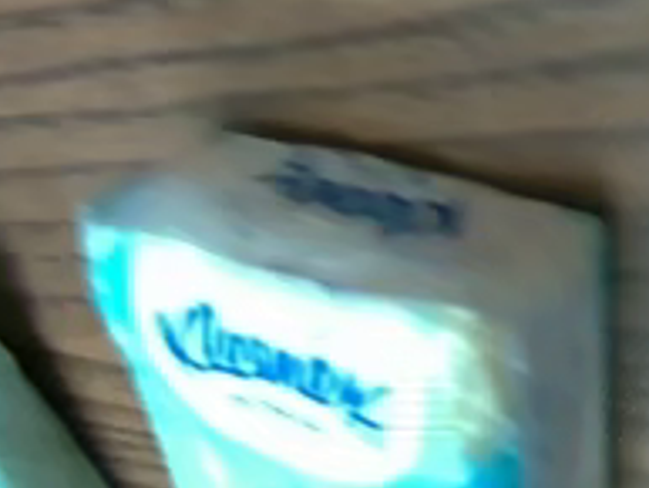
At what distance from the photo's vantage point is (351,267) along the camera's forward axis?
11.4 centimetres

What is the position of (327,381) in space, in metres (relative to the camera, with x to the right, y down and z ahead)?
(0.001, 0.015, 0.118)

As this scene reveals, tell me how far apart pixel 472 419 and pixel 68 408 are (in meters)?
0.114

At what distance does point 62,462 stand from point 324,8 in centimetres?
11.5

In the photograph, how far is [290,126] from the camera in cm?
13.5

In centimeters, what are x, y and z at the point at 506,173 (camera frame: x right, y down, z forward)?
(2.0, -0.8, 11.9)

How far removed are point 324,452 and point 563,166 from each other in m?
0.042

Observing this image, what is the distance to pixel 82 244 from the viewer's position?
17.5 cm

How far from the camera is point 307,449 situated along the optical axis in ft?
0.417

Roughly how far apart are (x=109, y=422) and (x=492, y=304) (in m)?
0.113

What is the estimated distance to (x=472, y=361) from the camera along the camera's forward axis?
10.6cm

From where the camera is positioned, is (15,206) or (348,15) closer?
(348,15)

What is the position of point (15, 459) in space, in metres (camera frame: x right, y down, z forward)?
(-0.049, 0.036, 0.196)

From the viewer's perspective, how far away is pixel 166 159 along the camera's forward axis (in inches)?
5.97

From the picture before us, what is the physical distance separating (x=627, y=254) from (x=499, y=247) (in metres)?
0.014

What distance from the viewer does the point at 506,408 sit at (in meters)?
0.110

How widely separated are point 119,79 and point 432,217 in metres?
0.050

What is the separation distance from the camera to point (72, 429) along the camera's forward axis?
213mm

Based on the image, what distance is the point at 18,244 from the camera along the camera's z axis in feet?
0.606
